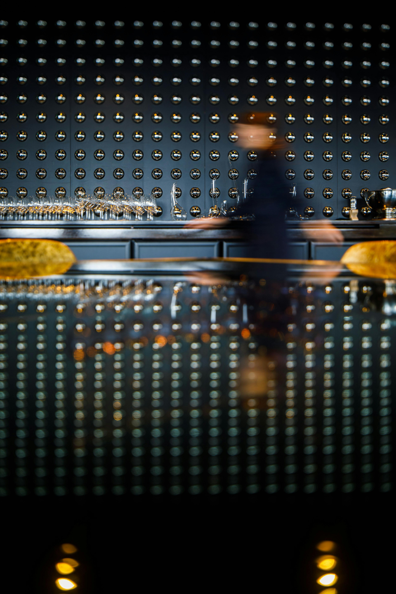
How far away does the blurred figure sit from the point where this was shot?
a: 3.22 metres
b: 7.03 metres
a

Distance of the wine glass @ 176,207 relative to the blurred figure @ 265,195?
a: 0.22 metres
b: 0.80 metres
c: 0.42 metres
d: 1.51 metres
d

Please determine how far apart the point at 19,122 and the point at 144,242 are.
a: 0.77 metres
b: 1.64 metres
b

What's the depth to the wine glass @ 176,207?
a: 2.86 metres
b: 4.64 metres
b

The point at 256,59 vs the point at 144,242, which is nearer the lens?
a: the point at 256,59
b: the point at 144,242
b

